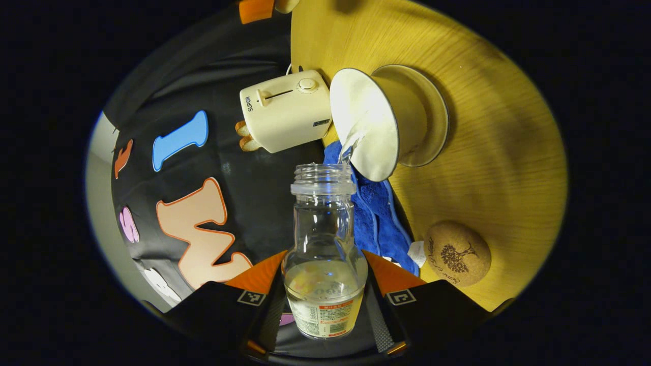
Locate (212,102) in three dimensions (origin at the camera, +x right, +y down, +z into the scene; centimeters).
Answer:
(-35.1, -29.4, 35.2)

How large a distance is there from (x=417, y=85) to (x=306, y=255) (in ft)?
0.490

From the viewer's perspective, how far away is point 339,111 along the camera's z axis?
12.3 centimetres

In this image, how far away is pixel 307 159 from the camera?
449mm

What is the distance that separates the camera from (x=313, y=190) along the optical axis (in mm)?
88

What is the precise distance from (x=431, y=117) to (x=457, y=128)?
0.026m

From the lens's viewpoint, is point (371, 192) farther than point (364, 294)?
Yes

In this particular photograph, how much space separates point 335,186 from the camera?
3.53 inches

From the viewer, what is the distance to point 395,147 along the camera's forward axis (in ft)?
0.246

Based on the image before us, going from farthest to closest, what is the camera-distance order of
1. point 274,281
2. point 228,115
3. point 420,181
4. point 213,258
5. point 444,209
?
point 228,115
point 213,258
point 420,181
point 444,209
point 274,281

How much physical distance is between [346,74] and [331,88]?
0.104 ft

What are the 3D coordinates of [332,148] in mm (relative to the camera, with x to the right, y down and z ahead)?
(13, -77, 286)

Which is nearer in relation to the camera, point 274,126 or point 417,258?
point 417,258

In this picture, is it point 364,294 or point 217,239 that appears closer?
point 364,294

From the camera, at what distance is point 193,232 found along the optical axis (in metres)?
0.341

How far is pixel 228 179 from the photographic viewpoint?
39.3 centimetres

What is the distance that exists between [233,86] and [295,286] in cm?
56.4

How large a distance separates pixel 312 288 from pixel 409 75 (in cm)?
17.4

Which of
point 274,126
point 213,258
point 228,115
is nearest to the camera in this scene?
point 274,126

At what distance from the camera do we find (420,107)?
8.4 cm

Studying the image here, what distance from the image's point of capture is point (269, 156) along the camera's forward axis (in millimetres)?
424

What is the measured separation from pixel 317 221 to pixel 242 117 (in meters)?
0.471

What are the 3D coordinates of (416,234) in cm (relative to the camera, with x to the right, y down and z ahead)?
(12.4, 7.5, 18.8)
